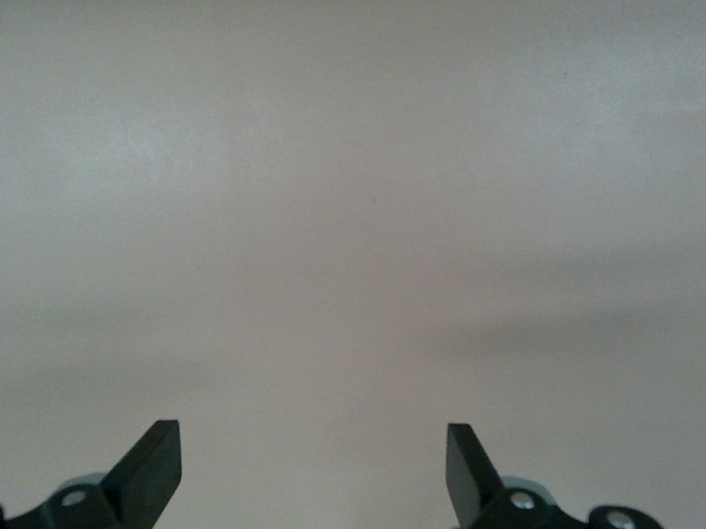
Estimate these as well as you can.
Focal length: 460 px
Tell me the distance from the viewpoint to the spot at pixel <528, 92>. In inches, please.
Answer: It's roughly 19.3 inches from the lens.
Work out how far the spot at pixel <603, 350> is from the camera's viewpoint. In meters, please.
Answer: Maybe 0.534 meters.
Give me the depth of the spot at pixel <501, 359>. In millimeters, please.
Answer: That's 538 millimeters.
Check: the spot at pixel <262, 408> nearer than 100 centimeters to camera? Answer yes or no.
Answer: yes
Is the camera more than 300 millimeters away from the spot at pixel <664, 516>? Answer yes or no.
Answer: yes
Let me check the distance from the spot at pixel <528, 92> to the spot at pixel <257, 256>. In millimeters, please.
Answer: Looks like 349 millimeters.
